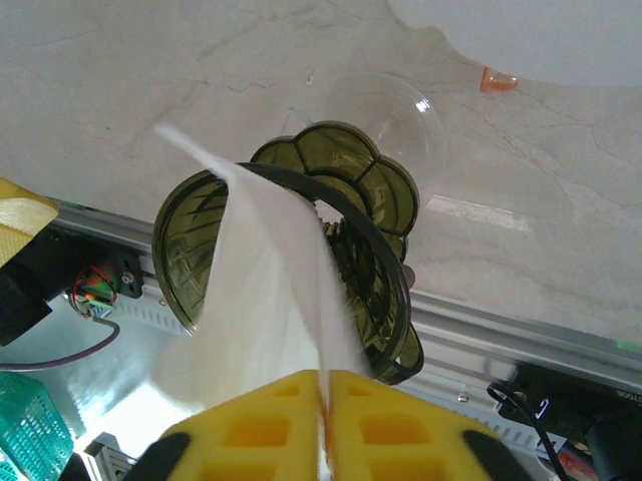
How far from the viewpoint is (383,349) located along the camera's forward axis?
0.511 ft

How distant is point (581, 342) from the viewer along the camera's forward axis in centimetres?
32.8

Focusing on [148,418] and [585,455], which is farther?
[148,418]

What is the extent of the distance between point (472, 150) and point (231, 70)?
19.3 centimetres

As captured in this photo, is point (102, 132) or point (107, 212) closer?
point (102, 132)

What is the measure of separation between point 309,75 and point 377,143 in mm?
71

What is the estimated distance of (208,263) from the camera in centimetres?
17.2

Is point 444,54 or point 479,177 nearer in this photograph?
point 444,54

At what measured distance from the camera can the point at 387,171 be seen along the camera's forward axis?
0.190 metres

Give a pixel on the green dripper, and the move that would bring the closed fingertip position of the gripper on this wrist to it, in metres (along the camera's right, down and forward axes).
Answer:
(376, 195), offset (0.029, -0.058, 0.105)

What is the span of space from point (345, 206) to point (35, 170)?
0.449 m

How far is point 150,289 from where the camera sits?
470mm

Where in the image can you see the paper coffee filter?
(267, 302)

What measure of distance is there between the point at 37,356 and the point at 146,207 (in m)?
0.444

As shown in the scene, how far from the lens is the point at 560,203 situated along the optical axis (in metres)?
0.280

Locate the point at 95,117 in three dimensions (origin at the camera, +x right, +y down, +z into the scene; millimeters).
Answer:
(-209, -118, 370)

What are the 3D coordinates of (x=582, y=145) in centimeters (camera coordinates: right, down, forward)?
(17.6, -6.3, 25.8)

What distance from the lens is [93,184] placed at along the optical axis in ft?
1.359

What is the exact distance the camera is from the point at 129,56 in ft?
1.075
